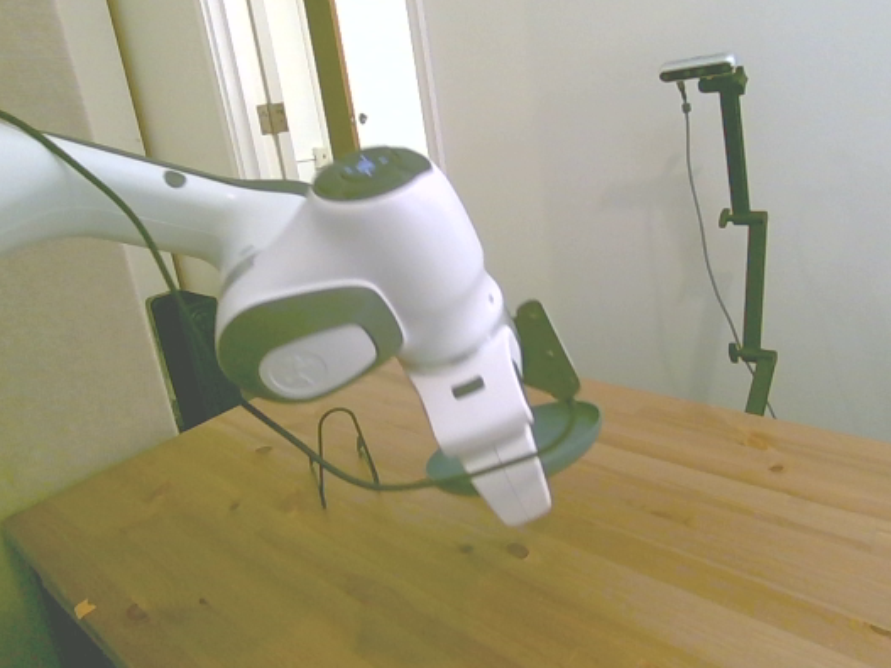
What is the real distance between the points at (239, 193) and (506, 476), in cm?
27.1
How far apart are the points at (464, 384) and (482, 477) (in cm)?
6.1
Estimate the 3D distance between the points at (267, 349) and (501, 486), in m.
0.176
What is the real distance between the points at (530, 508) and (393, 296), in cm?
17.7
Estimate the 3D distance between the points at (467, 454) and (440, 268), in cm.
12.7
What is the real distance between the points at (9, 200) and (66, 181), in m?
0.046
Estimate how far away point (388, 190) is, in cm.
37.2
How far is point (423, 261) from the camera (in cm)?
39.2
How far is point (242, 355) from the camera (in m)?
0.384
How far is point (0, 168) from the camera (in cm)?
34.5
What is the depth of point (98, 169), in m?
0.413
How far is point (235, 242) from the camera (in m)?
0.451
